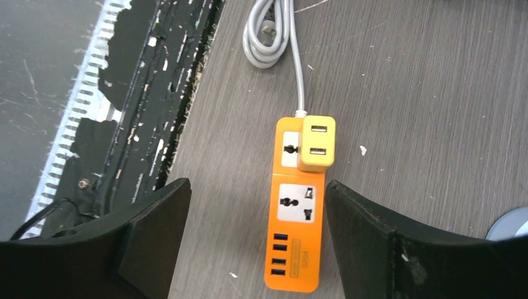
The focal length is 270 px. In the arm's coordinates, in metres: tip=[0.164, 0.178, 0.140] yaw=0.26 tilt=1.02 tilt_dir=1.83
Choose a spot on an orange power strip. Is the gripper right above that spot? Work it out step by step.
Orange power strip: at (297, 186)
Where the gripper would land: (258, 189)
Gap right in the image ≈ 0.038 m
Gap up in the image ≈ 0.002 m
Image right, in the arm's axes = (cos(yaw), sin(yaw)) = (cos(0.26), sin(0.26)) = (0.966, 0.257)
Image up, in the arm's axes = (-sin(yaw), cos(yaw)) = (-0.257, 0.966)
Move = gap right × image right + gap up × image up = 0.038 × (0.966, 0.257) + 0.002 × (-0.257, 0.966) = (0.036, 0.012) m
New position = tip + move = (0.164, 0.178) + (0.036, 0.012) = (0.200, 0.190) m
Length of the move = √(0.036² + 0.012²) = 0.038 m
Lined up (within 0.02 m)? 0.038 ≥ 0.02, so no
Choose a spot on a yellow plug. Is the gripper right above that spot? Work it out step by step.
Yellow plug: at (317, 131)
Where the gripper would land: (258, 189)
Gap right in the image ≈ 0.048 m
Gap up in the image ≈ 0.044 m
Image right, in the arm's axes = (cos(yaw), sin(yaw)) = (cos(0.26), sin(0.26)) = (0.966, 0.257)
Image up, in the arm's axes = (-sin(yaw), cos(yaw)) = (-0.257, 0.966)
Move = gap right × image right + gap up × image up = 0.048 × (0.966, 0.257) + 0.044 × (-0.257, 0.966) = (0.035, 0.055) m
New position = tip + move = (0.164, 0.178) + (0.035, 0.055) = (0.199, 0.233) m
Length of the move = √(0.035² + 0.055²) = 0.065 m
Lined up (within 0.02 m)? 0.065 ≥ 0.02, so no
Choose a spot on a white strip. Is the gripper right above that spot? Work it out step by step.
White strip: at (88, 104)
Where the gripper would land: (258, 189)
Gap right in the image ≈ -0.190 m
Gap up in the image ≈ 0.095 m
Image right, in the arm's axes = (cos(yaw), sin(yaw)) = (cos(0.26), sin(0.26)) = (0.966, 0.257)
Image up, in the arm's axes = (-sin(yaw), cos(yaw)) = (-0.257, 0.966)
Move = gap right × image right + gap up × image up = -0.190 × (0.966, 0.257) + 0.095 × (-0.257, 0.966) = (-0.208, 0.043) m
New position = tip + move = (0.164, 0.178) + (-0.208, 0.043) = (-0.044, 0.221) m
Length of the move = √((-0.208)² + 0.043²) = 0.212 m
Lined up (within 0.02 m)? 0.212 ≥ 0.02, so no
